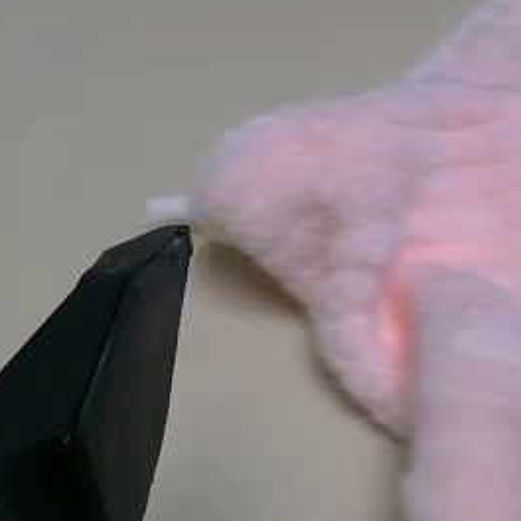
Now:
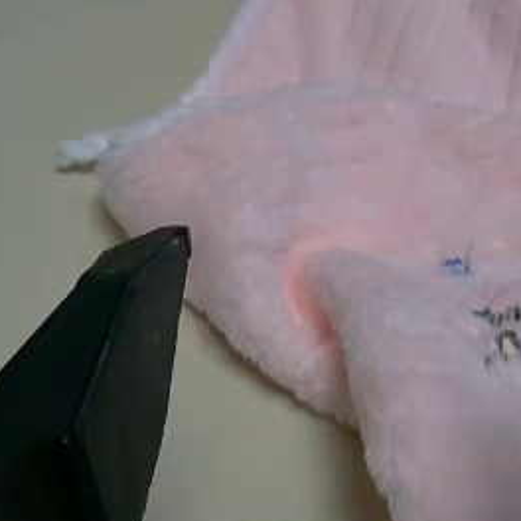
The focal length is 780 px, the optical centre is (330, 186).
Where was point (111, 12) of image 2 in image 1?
out of view
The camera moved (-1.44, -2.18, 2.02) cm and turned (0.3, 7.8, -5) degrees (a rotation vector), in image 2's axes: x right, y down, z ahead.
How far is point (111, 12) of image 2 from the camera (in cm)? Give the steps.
Same point in image 1: out of view, so can't triangulate
Depth ≈ 39.0 cm
